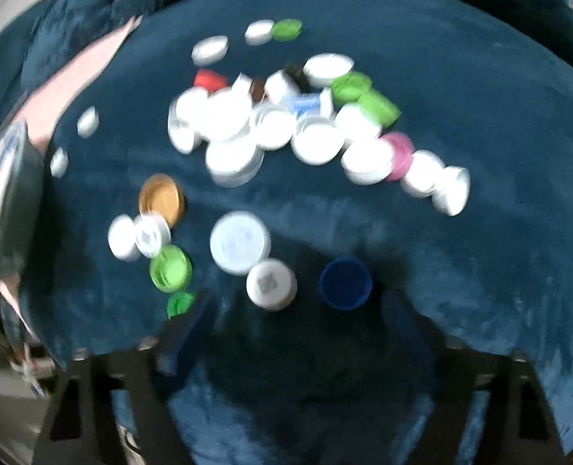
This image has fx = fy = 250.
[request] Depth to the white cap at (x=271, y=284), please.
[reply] ~5.7 inches
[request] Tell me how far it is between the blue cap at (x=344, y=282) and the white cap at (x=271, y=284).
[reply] ~1.7 inches
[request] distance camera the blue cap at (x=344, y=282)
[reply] ~5.4 inches
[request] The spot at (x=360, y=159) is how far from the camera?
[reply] ~5.6 inches
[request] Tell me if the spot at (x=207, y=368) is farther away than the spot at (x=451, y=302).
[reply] yes
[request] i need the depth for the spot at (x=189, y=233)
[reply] ~6.8 inches
